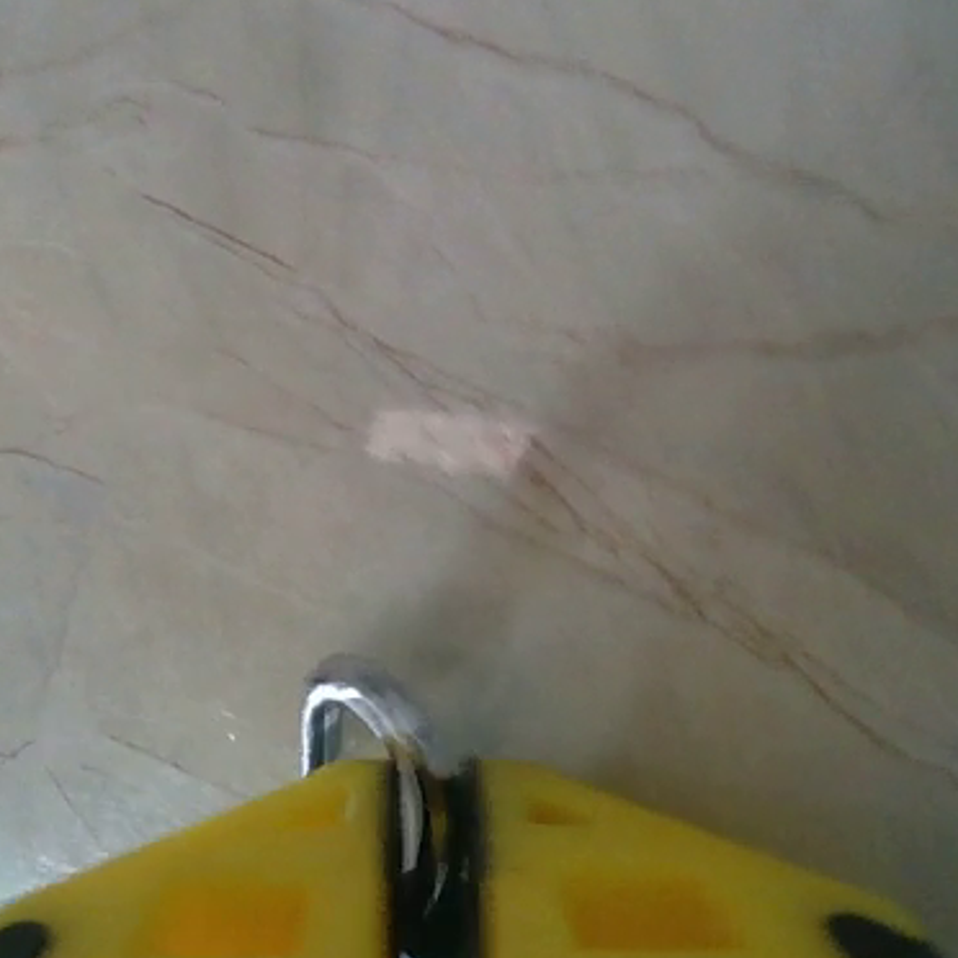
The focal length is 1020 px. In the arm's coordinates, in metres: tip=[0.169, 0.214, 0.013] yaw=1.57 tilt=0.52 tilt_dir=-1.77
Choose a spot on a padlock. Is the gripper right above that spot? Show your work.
Padlock: at (346, 694)
Where the gripper would land: (466, 771)
Offset right in the image ~ -0.012 m
Offset up in the image ~ 0.007 m
Image right, in the arm's axes = (cos(yaw), sin(yaw)) = (cos(1.57), sin(1.57)) = (0.001, 1.000)
Image up, in the arm's axes = (-sin(yaw), cos(yaw)) = (-1.000, 0.001)
Move = offset right * image right + offset up * image up = -0.012 * (0.001, 1.000) + 0.007 * (-1.000, 0.001) = (-0.007, -0.012) m
Target = tip + move = (0.169, 0.214) + (-0.007, -0.012) = (0.162, 0.202) m
Length of the move = sqrt((-0.007)**2 + (-0.012)**2) = 0.014 m
Lined up (within 0.02 m)? 0.014 < 0.02, so yes
